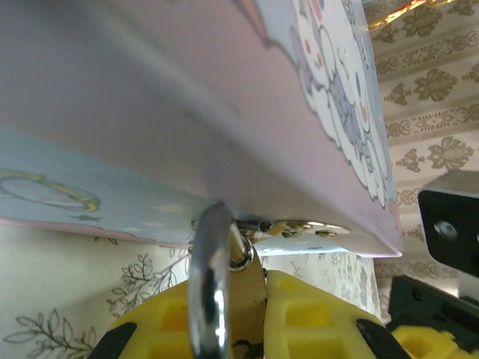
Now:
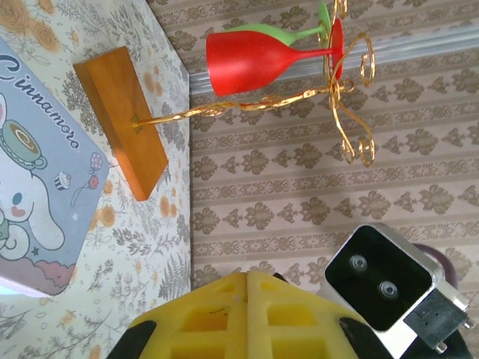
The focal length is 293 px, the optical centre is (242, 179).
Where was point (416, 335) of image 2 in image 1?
out of view
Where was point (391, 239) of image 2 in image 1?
moved
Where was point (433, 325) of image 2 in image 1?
moved
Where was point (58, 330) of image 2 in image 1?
hidden
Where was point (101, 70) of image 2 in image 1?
out of view
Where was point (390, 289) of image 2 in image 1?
moved
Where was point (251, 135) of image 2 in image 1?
[425, 51]
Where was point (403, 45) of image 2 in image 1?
out of view
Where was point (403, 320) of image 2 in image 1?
out of view
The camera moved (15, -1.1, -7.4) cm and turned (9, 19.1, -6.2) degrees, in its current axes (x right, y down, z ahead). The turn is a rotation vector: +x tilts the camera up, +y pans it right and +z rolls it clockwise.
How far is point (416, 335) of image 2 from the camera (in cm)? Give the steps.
Match in image 1: out of view, so can't triangulate
Depth by eye: about 14.1 cm
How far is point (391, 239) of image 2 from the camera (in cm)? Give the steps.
Match in image 1: it moved, so can't triangulate
Depth by eye: about 14.2 cm
